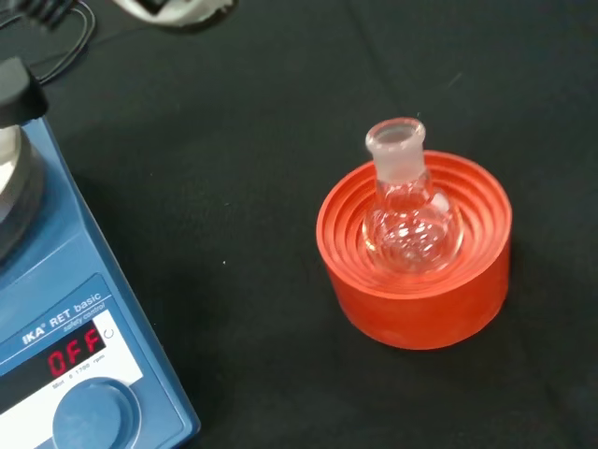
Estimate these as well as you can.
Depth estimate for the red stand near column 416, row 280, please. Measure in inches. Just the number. 11.1
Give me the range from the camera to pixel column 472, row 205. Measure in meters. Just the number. 0.288
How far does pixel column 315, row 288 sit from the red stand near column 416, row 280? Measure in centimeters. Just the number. 6.9
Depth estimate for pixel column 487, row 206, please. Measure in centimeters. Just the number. 28.2
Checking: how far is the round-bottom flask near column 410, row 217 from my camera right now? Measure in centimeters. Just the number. 27.7
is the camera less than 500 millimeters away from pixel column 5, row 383 yes
